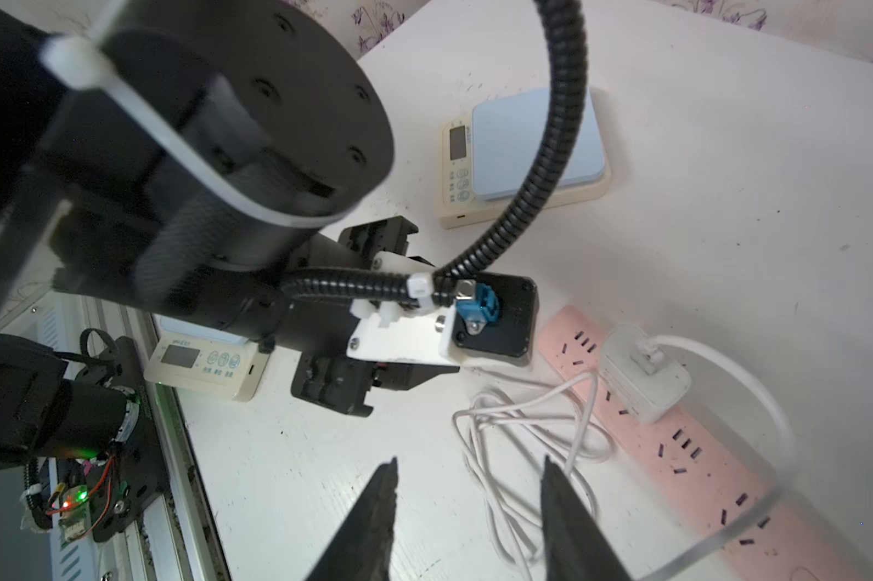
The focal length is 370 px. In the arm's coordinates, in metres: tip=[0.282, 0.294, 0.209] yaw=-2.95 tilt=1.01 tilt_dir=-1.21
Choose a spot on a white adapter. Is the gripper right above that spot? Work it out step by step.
White adapter: pixel (644, 377)
Where the gripper would land: (538, 497)
Error right in the picture: about 0.070 m
Error up in the picture: about 0.053 m
Picture right, in the arm's axes = (cos(yaw), sin(yaw)) = (cos(-2.95), sin(-2.95)) = (-0.982, -0.190)
Picture up, in the arm's axes = (-sin(yaw), cos(yaw)) = (0.190, -0.982)
Move = error right * picture right + error up * picture up = 0.070 * (-0.982, -0.190) + 0.053 * (0.190, -0.982) = (-0.059, -0.065) m
Target = tip + move = (0.282, 0.294) + (-0.059, -0.065) = (0.223, 0.229) m
Length of the move = sqrt((-0.059)^2 + (-0.065)^2) = 0.088 m
Lined up (within 0.02 m)? 0.088 >= 0.02, so no
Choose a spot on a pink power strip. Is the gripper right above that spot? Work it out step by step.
Pink power strip: pixel (787, 564)
Where the gripper would land: (538, 497)
Error right in the picture: about 0.130 m
Error up in the picture: about -0.029 m
Picture right, in the arm's axes = (cos(yaw), sin(yaw)) = (cos(-2.95), sin(-2.95)) = (-0.982, -0.190)
Picture up, in the arm's axes = (-sin(yaw), cos(yaw)) = (0.190, -0.982)
Move = error right * picture right + error up * picture up = 0.130 * (-0.982, -0.190) + (-0.029) * (0.190, -0.982) = (-0.133, 0.004) m
Target = tip + move = (0.282, 0.294) + (-0.133, 0.004) = (0.149, 0.298) m
Length of the move = sqrt((-0.133)^2 + 0.004^2) = 0.133 m
Lined up (within 0.02 m)? 0.133 >= 0.02, so no
